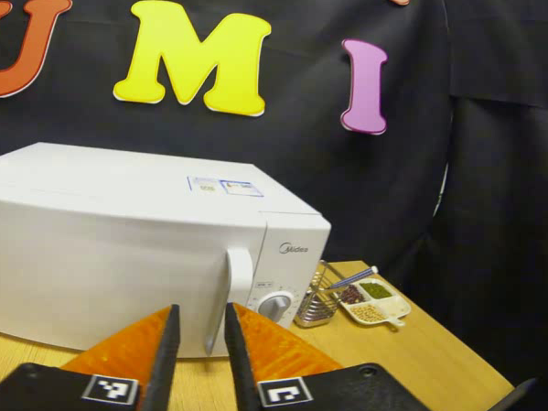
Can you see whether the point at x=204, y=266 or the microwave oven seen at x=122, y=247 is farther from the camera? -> I think the point at x=204, y=266.
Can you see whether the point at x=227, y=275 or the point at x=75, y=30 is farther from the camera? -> I think the point at x=75, y=30.
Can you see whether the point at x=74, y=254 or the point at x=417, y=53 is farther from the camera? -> I think the point at x=417, y=53.
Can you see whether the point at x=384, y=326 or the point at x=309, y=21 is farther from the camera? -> I think the point at x=309, y=21.
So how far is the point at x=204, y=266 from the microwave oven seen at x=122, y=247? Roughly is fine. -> My estimate is 74mm.
